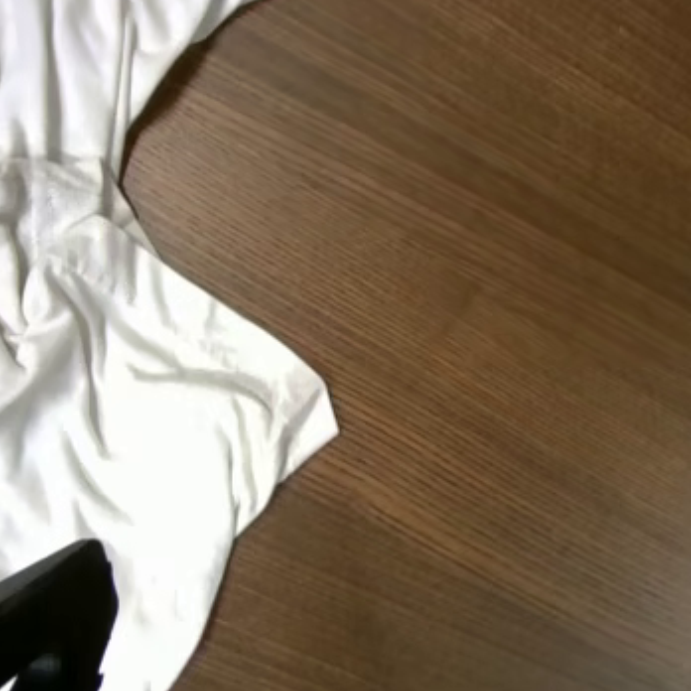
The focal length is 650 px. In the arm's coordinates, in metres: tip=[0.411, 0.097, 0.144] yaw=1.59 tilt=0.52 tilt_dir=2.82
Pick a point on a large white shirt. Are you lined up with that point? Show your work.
Large white shirt: at (46, 404)
Where the gripper would land: (350, 444)
Offset right in the picture ≈ -0.104 m
Offset up in the picture ≈ 0.015 m
Picture right, in the arm's axes = (cos(yaw), sin(yaw)) = (cos(1.59), sin(1.59)) = (-0.019, 1.000)
Picture up, in the arm's axes = (-sin(yaw), cos(yaw)) = (-1.000, -0.019)
Move = offset right × picture right + offset up × picture up = -0.104 × (-0.019, 1.000) + 0.015 × (-1.000, -0.019) = (-0.013, -0.104) m
Target = tip + move = (0.411, 0.097) + (-0.013, -0.104) = (0.398, -0.007) m
Distance to move = √((-0.013)² + (-0.104)²) = 0.105 m
Lined up (within 0.02 m)? 0.105 ≥ 0.02, so no
